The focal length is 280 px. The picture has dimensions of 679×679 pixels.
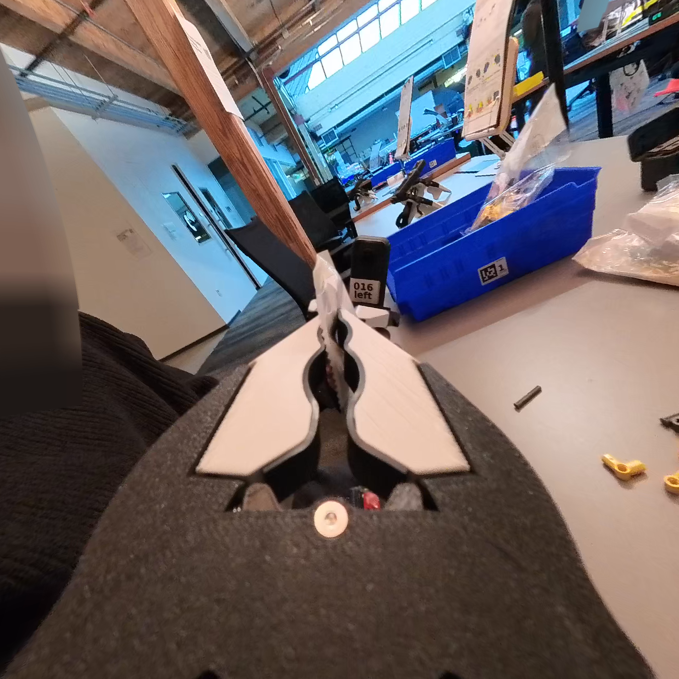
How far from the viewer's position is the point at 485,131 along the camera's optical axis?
1031 mm

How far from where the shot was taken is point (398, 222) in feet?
3.38

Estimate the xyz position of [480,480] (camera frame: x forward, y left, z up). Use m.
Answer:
(0.063, -0.031, -0.031)

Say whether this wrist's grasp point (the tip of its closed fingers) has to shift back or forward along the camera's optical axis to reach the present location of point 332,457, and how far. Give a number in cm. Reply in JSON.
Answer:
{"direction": "forward", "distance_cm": 18.4}

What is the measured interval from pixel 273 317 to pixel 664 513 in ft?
11.88

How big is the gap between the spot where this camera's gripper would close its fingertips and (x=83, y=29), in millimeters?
4863

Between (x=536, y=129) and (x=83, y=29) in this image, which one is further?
(x=83, y=29)

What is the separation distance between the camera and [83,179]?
10.740 feet

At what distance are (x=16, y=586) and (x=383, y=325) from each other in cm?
29.1

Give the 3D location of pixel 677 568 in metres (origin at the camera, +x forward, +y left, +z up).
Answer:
(0.154, -0.182, -0.123)

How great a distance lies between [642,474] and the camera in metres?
0.19

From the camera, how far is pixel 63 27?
263.1cm

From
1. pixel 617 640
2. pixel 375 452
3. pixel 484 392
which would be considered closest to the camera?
pixel 617 640

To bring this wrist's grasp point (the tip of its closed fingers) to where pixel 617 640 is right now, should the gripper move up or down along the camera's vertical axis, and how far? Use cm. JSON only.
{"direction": "down", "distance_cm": 5.9}

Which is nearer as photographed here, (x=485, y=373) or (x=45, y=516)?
(x=45, y=516)

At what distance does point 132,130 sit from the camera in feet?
13.44

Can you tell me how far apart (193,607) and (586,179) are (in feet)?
1.78

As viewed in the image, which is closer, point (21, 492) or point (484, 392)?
point (21, 492)

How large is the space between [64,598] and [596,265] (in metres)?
0.49

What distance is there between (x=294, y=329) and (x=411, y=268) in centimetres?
255.2

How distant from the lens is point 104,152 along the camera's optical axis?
3407 mm

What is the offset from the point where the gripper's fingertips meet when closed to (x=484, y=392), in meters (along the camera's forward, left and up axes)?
(0.149, -0.153, -0.071)

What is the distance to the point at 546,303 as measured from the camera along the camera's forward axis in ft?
1.18

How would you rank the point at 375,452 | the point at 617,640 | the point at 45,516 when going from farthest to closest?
the point at 45,516, the point at 375,452, the point at 617,640

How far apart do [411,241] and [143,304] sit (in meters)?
4.48

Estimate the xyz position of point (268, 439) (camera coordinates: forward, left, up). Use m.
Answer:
(0.071, 0.018, -0.025)

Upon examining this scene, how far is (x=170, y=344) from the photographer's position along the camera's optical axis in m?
4.30
